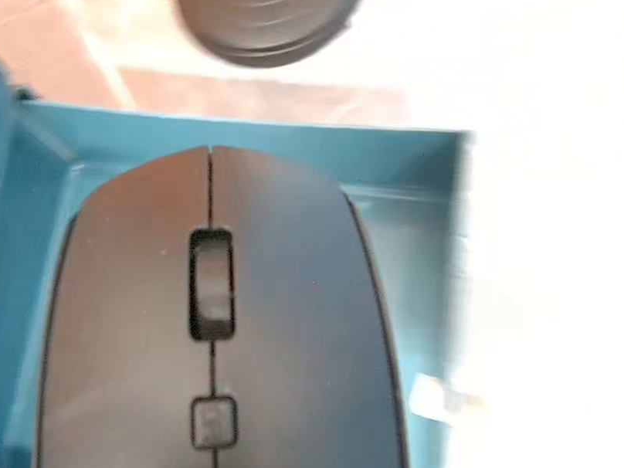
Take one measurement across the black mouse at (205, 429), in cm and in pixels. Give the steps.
Physical size: about 5.3 cm
Edge pixels: (38, 429), (403, 429)
Size in pixels = 403 - 38 = 365 px
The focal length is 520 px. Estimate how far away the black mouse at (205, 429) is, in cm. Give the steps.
Depth = focal length * physical size / size in pixels = 520 * 5.3 / 365 = 7.6 cm
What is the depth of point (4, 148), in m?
0.191
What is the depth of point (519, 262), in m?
0.240
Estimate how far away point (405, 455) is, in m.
0.078
